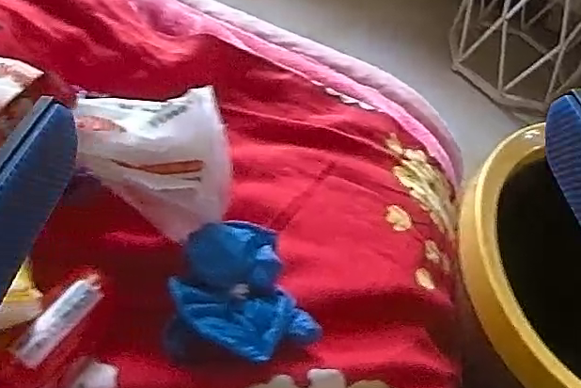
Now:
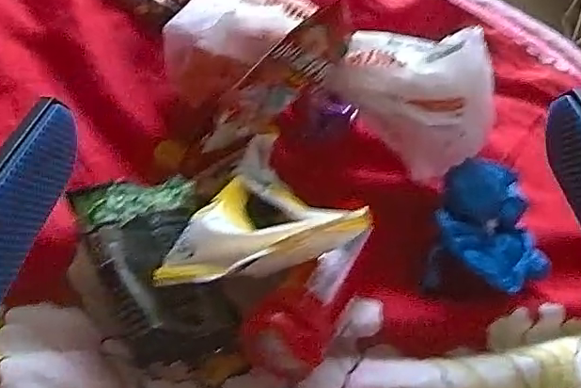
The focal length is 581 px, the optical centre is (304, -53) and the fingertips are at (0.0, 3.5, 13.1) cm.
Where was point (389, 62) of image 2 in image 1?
[111, 128]
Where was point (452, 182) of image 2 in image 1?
[188, 248]
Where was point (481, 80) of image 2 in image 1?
[216, 141]
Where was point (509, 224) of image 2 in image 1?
[263, 288]
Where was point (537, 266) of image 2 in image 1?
[300, 331]
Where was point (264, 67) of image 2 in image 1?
out of view
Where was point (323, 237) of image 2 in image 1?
[17, 306]
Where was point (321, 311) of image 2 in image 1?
[27, 376]
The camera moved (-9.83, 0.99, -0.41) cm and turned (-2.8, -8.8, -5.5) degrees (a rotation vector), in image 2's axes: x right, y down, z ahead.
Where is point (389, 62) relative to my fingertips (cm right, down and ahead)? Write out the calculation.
Same point in image 1: (111, 128)
Lens distortion: too large to triangulate
Depth ≈ 26.9 cm
Right of the camera ≈ 4.1 cm
Down from the camera ≈ 5.4 cm
From the fingertips = (right, down, depth) - fingertips = (4.1, 5.4, 26.9) - (0.0, 3.5, 13.1) = (4.1, 1.9, 13.8) cm
Between the fingers? no
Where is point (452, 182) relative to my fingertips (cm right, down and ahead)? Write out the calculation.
Same point in image 1: (188, 248)
Lens distortion: too large to triangulate
Depth ≈ 25.2 cm
Right of the camera ≈ 7.0 cm
Down from the camera ≈ 11.1 cm
From the fingertips = (right, down, depth) - fingertips = (7.0, 11.1, 25.2) - (0.0, 3.5, 13.1) = (7.0, 7.6, 12.1) cm
Between the fingers? no
